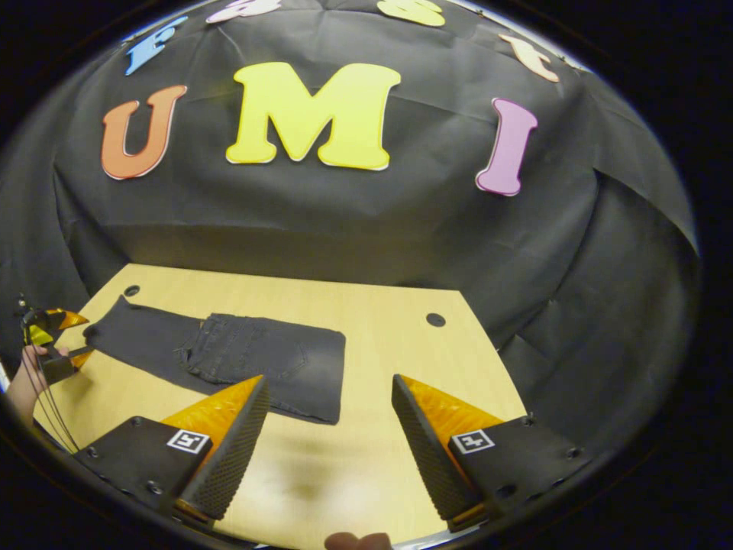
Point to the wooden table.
(376,458)
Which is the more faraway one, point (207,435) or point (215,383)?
Point (215,383).
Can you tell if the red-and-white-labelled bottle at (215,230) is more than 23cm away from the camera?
I don't see the red-and-white-labelled bottle anywhere in the frame.
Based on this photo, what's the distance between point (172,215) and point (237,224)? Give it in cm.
19.4cm.
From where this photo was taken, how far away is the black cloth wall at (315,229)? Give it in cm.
53.4cm.
